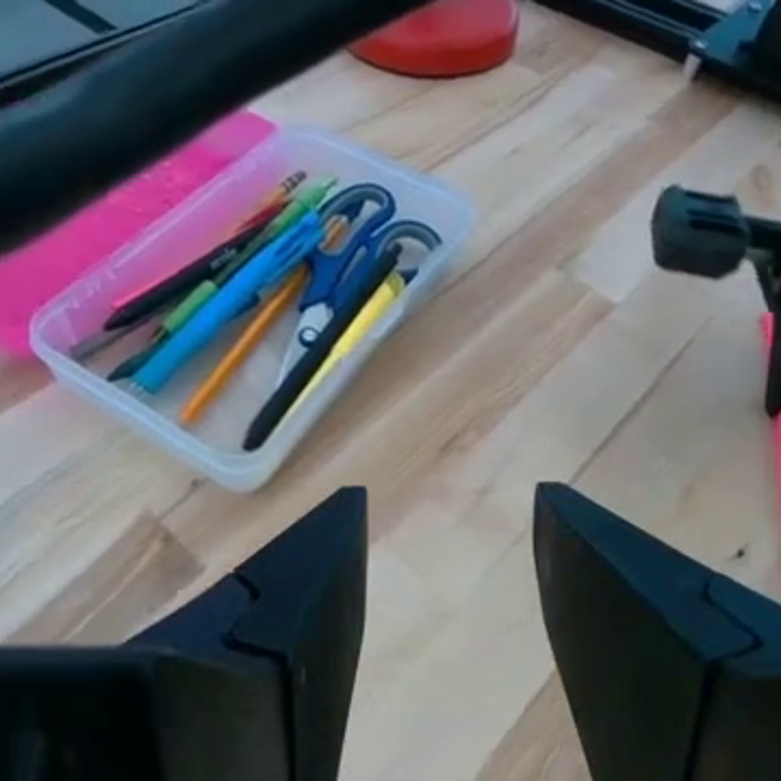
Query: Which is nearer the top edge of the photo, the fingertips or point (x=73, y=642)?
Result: the fingertips
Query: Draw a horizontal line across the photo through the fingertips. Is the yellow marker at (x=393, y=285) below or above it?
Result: above
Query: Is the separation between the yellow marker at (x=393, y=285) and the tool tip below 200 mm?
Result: no
